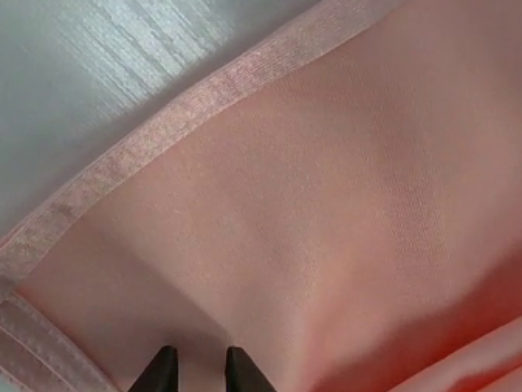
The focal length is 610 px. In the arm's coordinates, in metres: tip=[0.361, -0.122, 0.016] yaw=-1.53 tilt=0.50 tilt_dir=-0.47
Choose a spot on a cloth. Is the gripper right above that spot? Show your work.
Cloth: at (432, 200)
Going straight down, the gripper lands at: (196, 357)
Error right in the picture ≈ 0.060 m
Error up in the picture ≈ 0.037 m
Picture right, in the arm's axes = (cos(yaw), sin(yaw)) = (cos(-1.53), sin(-1.53)) = (0.041, -0.999)
Picture up, in the arm's axes = (-sin(yaw), cos(yaw)) = (0.999, 0.041)
Move = error right · picture right + error up · picture up = 0.060 · (0.041, -0.999) + 0.037 · (0.999, 0.041) = (0.039, -0.058) m
New position = tip + move = (0.361, -0.122) + (0.039, -0.058) = (0.400, -0.180) m
Distance to move = √(0.039² + (-0.058)²) = 0.070 m
Lined up (within 0.02 m)? 0.070 ≥ 0.02, so no
